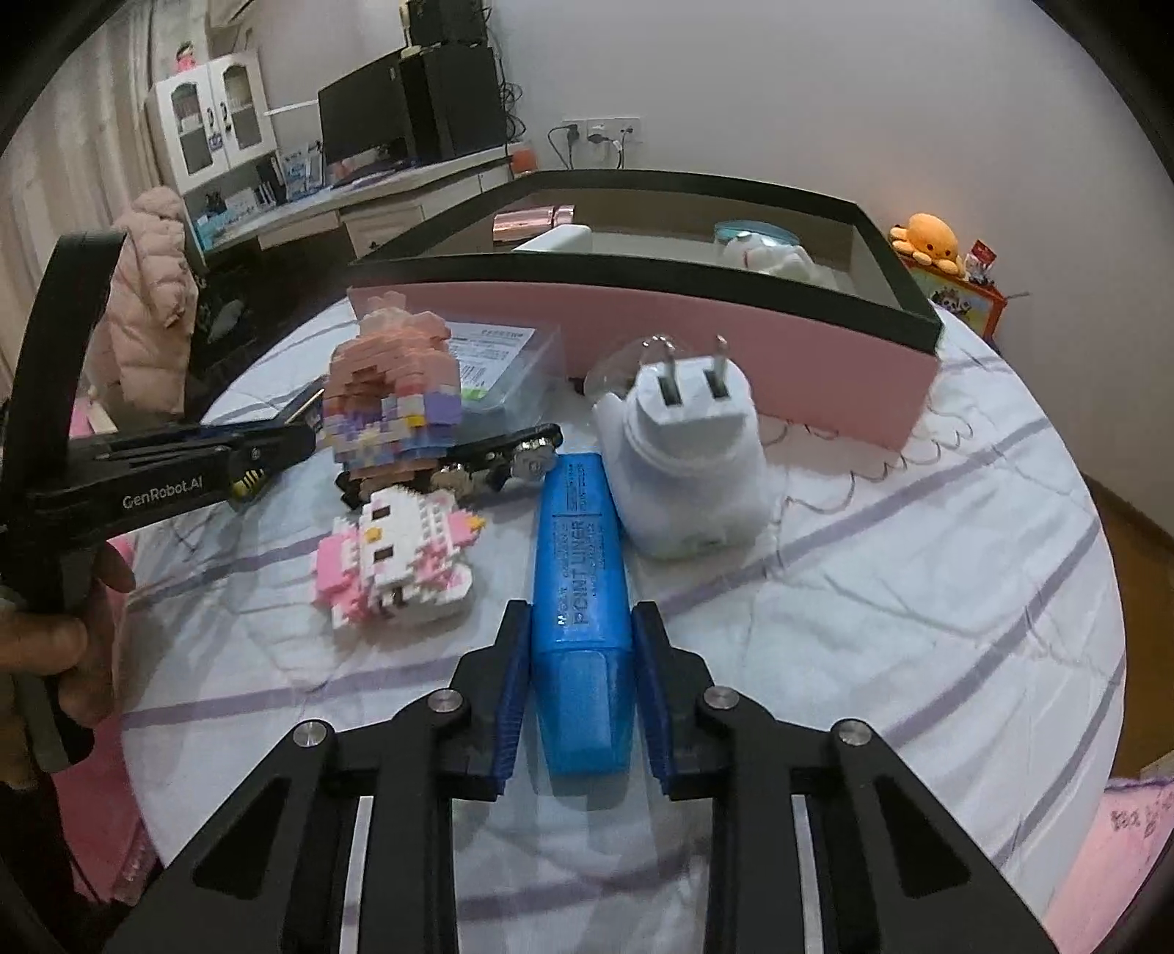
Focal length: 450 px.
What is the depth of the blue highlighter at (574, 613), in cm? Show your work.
Actual size ≈ 2.4 cm
Endpoints: (533, 615), (630, 612)
Size in pixels = √((630 − 533)² + (615 − 612)²) = 97 px
Depth = focal length × actual size / size in pixels = 450 × 2.4 / 97 = 11.1 cm
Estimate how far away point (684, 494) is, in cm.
11.6
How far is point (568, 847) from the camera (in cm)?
8.4
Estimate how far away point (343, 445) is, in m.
0.137
